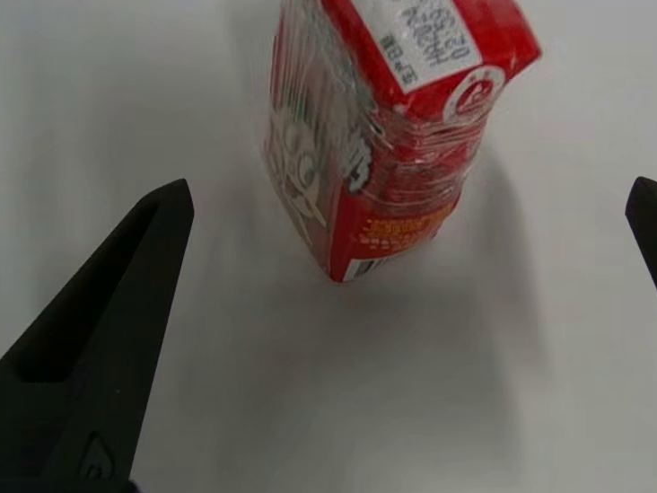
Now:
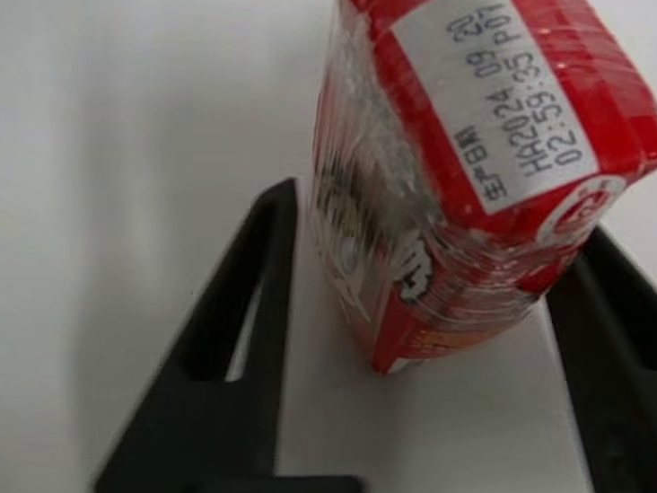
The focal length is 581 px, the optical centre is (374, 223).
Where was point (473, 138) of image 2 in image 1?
[393, 42]
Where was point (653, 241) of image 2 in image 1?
[566, 169]
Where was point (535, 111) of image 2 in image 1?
[436, 22]
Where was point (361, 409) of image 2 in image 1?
[323, 315]
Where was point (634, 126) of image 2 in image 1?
[506, 32]
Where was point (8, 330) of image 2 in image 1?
[5, 264]
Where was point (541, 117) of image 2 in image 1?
[440, 25]
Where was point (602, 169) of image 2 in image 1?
[485, 61]
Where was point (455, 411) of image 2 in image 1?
[404, 313]
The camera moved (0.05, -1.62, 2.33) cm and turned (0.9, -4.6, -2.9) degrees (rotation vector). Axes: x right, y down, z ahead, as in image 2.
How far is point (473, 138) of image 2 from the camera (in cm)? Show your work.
In image 1: (393, 42)
Lens distortion: small
Corrected for the turn = (393, 42) rotated by (-0.9, 4.6, 2.9) degrees = (449, 53)
Shift in y = 53 - 138 = -85 px
Pixels from centre = 53 - 223 = -170 px
Depth = (focal length * move down - pixels from centre * move ahead) / shift = (581 * (-1.62) - (-170) * 2.33) / (-85) = (-941.22 - (-396.1)) / (-85) = -545.12 / (-85) = 6.4 cm
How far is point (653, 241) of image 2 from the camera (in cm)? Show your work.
In image 1: (566, 169)
Lens distortion: small
Corrected for the turn = (566, 169) rotated by (-0.9, 4.6, 2.9) degrees = (621, 188)
Shift in y = 188 - 241 = -53 px
Pixels from centre = 188 - 223 = -35 px
Depth = (focal length * move down - pixels from centre * move ahead) / shift = (581 * (-1.62) - (-35) * 2.33) / (-53) = (-941.22 - (-81.55)) / (-53) = -859.67 / (-53) = 16.2 cm
